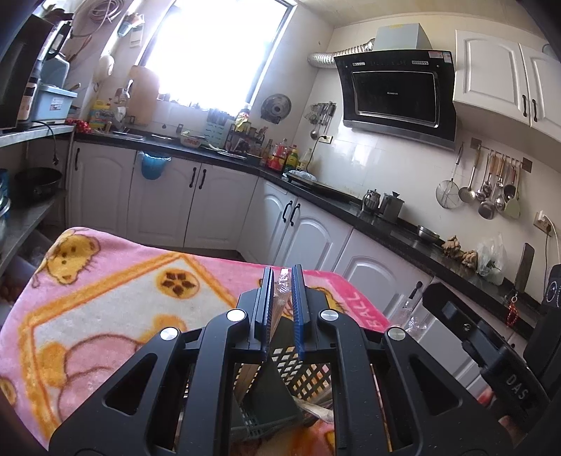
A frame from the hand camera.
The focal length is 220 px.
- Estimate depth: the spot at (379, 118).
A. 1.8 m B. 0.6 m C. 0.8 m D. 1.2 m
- D
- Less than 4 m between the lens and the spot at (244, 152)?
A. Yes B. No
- A
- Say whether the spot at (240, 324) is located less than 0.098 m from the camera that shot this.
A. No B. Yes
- B
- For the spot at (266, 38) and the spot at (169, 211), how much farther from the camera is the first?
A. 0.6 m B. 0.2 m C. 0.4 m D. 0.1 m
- C
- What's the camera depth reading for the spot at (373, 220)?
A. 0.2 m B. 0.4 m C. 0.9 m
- C
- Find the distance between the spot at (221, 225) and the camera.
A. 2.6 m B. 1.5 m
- B
